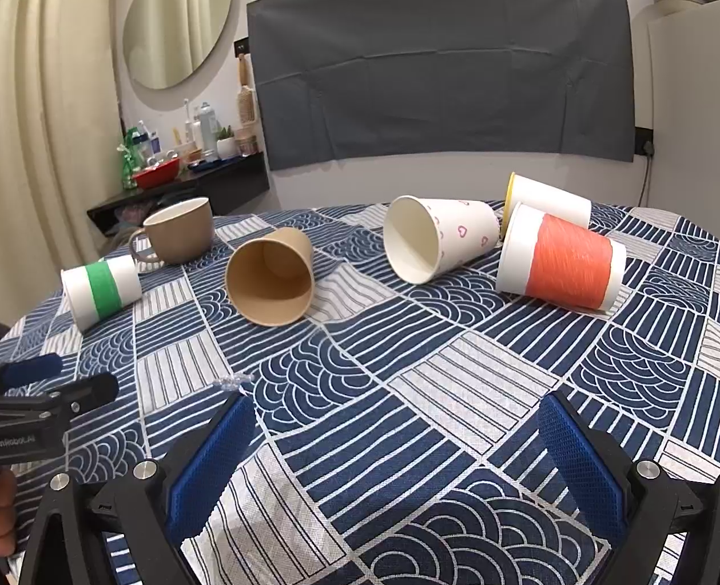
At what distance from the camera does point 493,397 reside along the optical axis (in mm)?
178

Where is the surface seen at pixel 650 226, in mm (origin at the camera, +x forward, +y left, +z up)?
(357, -397, 94)

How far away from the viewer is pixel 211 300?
1.077 ft

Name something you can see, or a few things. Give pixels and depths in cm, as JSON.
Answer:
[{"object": "yellow-rimmed white cup", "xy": [551, 200], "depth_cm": 30.5}, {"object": "white heart-print cup", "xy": [439, 237], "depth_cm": 25.8}, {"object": "brown cup", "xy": [273, 277], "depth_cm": 31.9}, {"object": "orange-banded cup", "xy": [562, 263], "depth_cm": 21.1}]

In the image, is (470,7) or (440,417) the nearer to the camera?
(440,417)

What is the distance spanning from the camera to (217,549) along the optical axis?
0.384 feet

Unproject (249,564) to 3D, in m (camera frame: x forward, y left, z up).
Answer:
(0.111, 0.050, -0.114)

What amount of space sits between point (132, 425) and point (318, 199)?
1.000 meters

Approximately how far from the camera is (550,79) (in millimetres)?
733

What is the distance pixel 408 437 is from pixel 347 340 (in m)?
0.093

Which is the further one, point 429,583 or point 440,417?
point 440,417

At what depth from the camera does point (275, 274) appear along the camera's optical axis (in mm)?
322

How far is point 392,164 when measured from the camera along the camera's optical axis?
987mm

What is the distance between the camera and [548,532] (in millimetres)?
104

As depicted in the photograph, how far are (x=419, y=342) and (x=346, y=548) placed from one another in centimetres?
14.2

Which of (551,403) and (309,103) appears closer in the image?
(551,403)

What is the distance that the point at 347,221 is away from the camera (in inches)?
18.74

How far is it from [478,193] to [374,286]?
0.787 m
